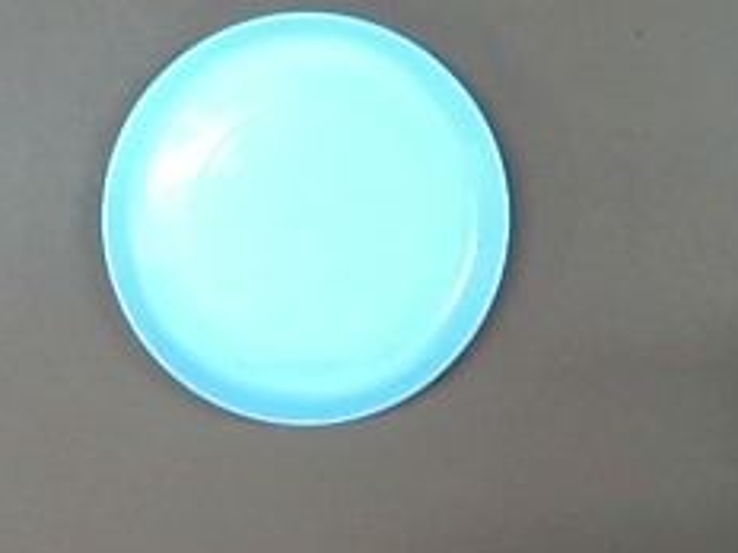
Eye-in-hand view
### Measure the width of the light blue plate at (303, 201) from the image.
0.184 meters

